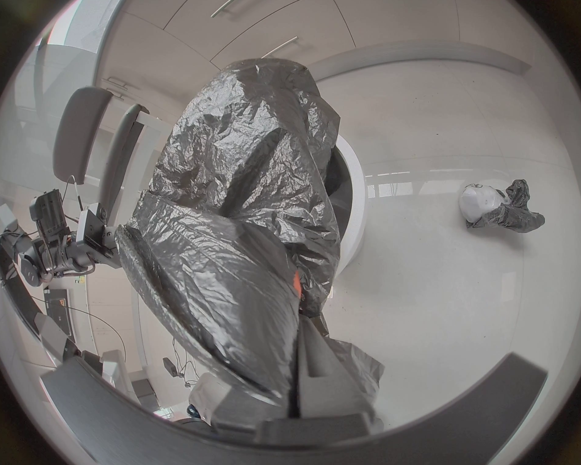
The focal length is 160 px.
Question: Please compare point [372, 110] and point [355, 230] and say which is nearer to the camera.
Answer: point [355, 230]

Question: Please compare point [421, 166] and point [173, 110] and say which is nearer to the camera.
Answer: point [421, 166]

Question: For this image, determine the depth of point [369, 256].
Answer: ~33.3 centimeters

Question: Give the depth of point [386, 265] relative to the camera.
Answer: ~31.0 centimeters

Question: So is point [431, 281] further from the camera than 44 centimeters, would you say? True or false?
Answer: false

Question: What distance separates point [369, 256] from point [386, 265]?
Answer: ~4.2 centimeters

